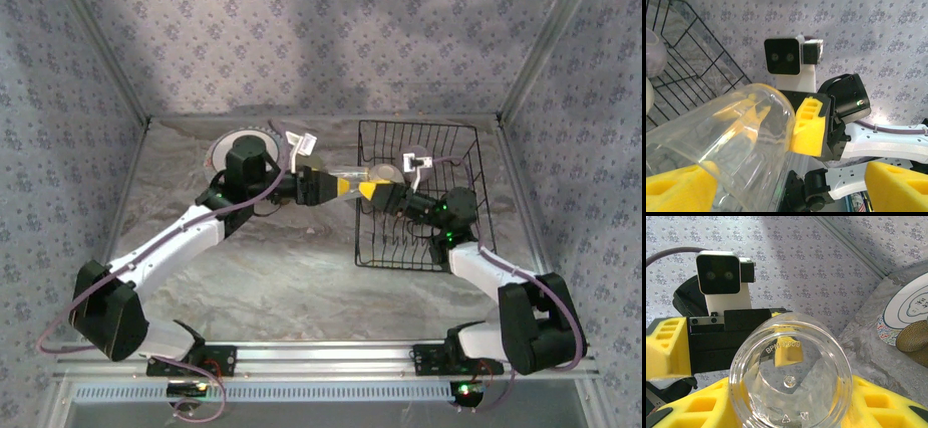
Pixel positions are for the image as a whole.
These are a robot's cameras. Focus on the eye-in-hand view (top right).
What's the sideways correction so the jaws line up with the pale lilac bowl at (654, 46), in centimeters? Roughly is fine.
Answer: 27 cm to the left
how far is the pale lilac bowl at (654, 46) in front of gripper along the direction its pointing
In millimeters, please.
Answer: Approx. 283 mm
